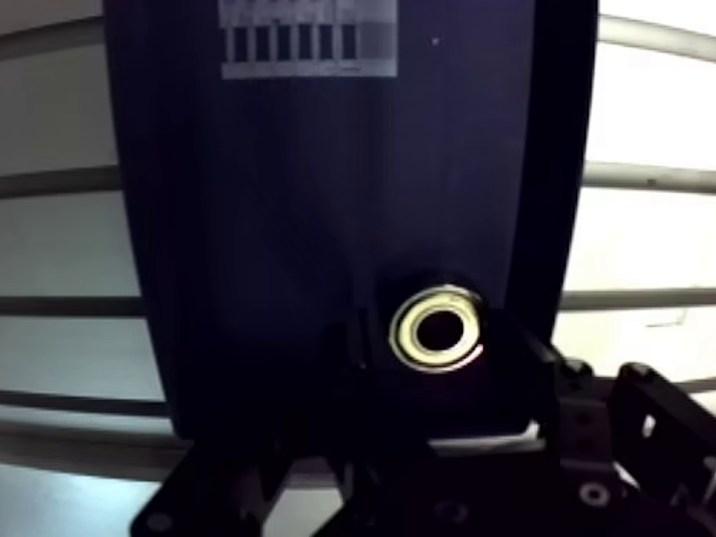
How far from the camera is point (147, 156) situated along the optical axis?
146 millimetres

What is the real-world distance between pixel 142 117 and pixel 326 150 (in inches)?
2.16

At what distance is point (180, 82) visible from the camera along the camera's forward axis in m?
0.147

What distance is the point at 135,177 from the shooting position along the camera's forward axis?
14.1cm

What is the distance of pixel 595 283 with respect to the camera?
0.631ft

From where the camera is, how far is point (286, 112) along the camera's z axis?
0.506 ft

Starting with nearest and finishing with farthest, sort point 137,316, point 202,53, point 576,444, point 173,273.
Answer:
point 576,444
point 202,53
point 173,273
point 137,316

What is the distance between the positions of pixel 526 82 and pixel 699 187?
91mm

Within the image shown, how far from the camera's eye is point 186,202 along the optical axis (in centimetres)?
16.3

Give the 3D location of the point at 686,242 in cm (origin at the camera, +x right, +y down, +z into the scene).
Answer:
(12.8, -1.1, 18.6)

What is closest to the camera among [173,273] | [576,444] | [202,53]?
[576,444]

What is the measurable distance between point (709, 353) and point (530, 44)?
16.6cm

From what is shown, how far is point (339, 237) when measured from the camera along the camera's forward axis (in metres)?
0.174

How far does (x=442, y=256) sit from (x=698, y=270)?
4.41 inches

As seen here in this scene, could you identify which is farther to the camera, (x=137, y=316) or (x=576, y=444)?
(x=137, y=316)

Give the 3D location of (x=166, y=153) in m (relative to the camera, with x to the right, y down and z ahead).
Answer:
(-0.057, -0.034, 0.154)

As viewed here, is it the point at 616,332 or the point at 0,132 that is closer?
the point at 0,132

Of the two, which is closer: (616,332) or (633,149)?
(633,149)

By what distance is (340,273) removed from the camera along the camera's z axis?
17.9cm

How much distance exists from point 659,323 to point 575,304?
0.043m

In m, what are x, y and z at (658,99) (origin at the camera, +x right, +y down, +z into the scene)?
(0.103, -0.058, 0.161)

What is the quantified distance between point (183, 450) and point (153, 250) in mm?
111

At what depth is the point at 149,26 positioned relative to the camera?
5.42 inches
